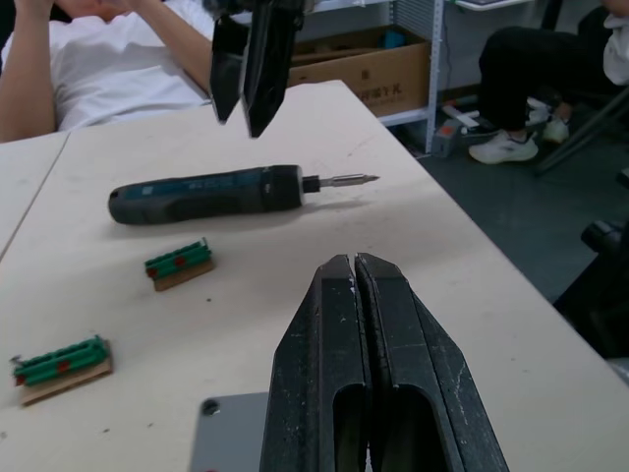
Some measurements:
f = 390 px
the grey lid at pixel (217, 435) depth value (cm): 15
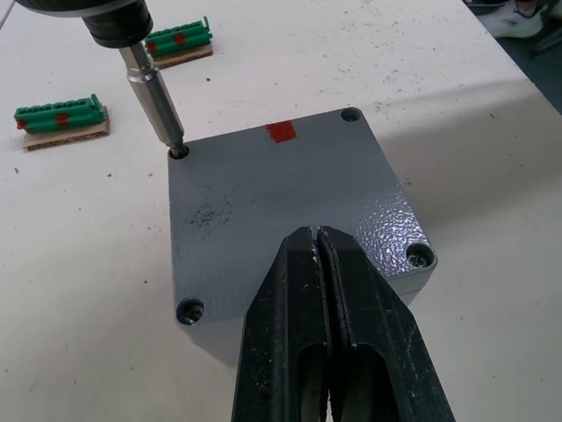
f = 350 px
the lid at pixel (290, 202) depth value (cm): 11
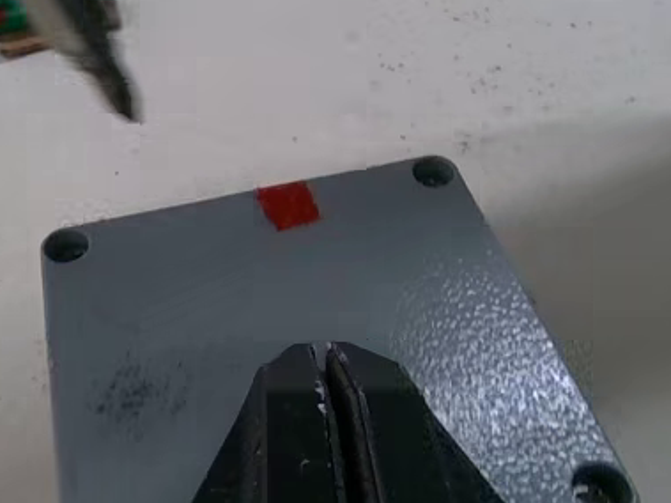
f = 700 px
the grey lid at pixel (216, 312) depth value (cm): 11
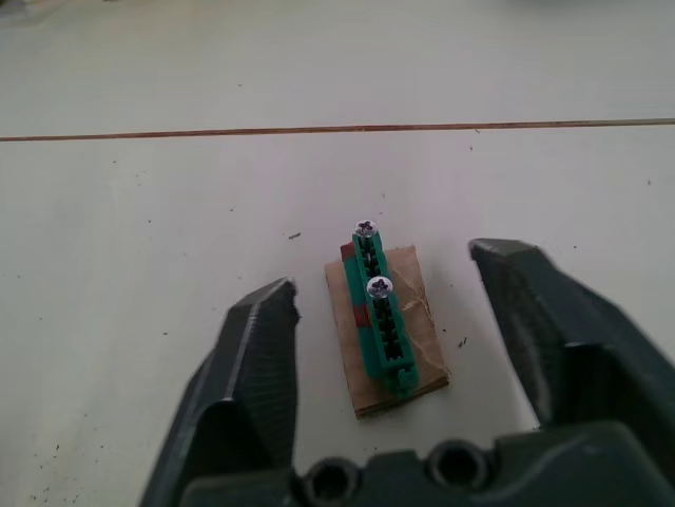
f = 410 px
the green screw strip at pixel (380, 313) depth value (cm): 10
